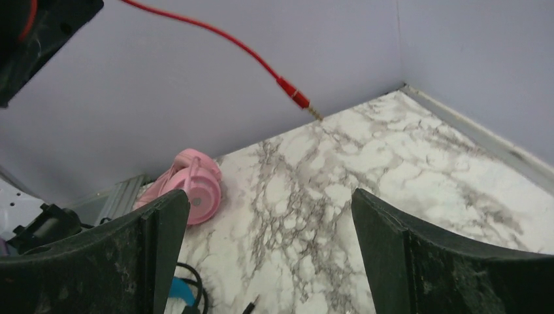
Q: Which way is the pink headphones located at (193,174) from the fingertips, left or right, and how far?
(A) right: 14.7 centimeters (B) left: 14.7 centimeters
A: (B)
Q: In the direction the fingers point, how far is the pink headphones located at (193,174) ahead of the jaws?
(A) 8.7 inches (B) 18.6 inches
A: (A)
